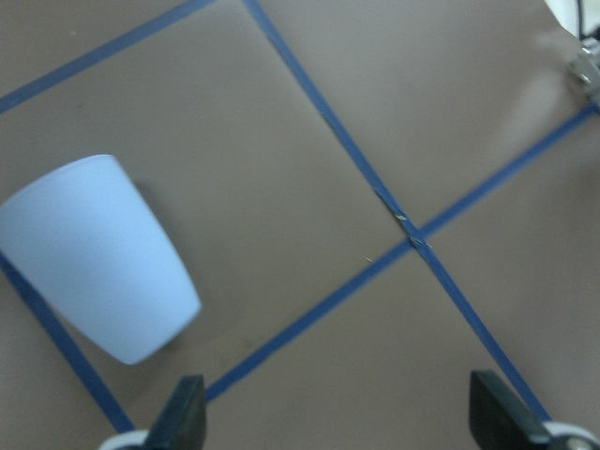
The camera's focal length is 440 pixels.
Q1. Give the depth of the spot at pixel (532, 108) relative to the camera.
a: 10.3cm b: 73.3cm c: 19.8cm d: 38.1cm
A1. d

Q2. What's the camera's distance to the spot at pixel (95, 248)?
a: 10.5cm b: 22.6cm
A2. b

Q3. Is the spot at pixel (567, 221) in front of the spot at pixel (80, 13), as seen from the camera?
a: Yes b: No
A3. b

